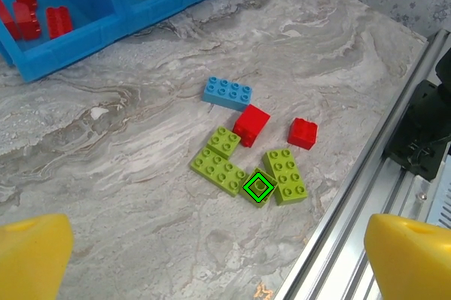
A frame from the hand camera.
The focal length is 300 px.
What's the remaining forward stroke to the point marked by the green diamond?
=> about 8.1 inches
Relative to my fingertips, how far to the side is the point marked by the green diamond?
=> right 1.9 inches
